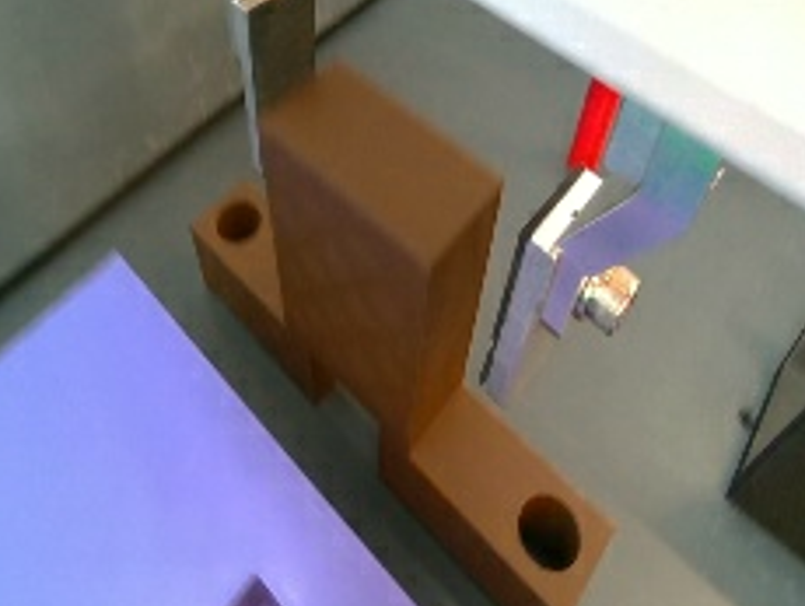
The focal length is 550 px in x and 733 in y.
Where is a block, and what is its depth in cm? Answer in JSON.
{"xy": [383, 225], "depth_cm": 13.0}
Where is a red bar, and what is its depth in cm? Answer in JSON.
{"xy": [600, 106], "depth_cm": 25.7}
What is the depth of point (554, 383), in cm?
22.7
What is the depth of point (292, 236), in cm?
16.4
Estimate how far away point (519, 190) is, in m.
0.277
